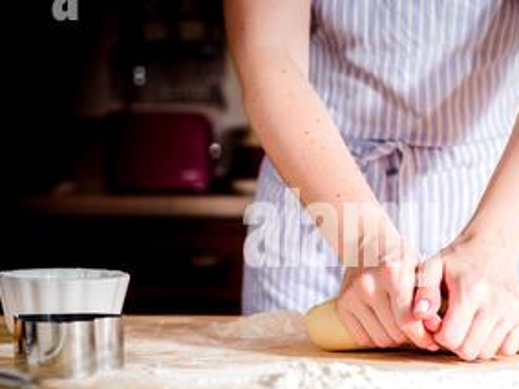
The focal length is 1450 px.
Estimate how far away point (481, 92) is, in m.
2.16
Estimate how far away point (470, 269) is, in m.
1.62
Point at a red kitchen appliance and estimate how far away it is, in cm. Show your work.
Location: (159, 152)
Endpoints: (106, 148), (209, 154)
Apparent size = √((209 - 106)² + (154 - 148)²) = 103 px
Actual size ≈ 30.0 cm
Distance from the camera = focal length × actual size / apparent size = 1450 × 30.0 / 103 = 422.3 cm
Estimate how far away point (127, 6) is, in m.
4.68
